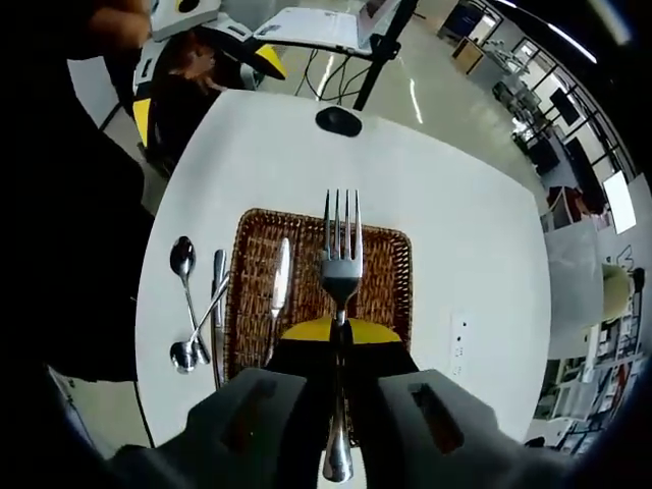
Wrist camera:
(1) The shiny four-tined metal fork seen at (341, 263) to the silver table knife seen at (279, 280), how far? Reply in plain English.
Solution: ~7.5 in
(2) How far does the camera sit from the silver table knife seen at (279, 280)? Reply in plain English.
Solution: Estimated at 11.8 in.
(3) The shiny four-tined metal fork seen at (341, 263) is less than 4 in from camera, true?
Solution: No
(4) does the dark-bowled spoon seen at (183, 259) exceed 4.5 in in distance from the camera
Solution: Yes
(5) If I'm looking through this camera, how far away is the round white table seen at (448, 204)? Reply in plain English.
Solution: Around 17.3 in.
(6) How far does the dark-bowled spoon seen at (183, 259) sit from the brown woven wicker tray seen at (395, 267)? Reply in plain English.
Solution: 13.4 in or so.
